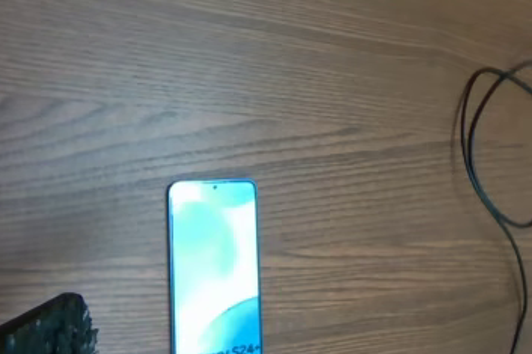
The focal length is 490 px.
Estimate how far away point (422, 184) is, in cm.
54.5
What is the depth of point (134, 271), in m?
0.382
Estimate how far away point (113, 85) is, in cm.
38.6
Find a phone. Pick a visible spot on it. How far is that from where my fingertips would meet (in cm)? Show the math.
Where the fingertips would meet: at (326, 321), depth ≈ 9.5 cm
Phone: at (214, 237), depth ≈ 41.0 cm
Ahead = object depth − fingertip depth = 41.0 − 9.5 = 31.5 cm
Right of the fingertips ≈ -9.7 cm
Down from the fingertips ≈ 4.0 cm
Distance = √(ahead² + right² + down²) = √(31.5² + (-9.7)² + 4.0²) = 33.2 cm
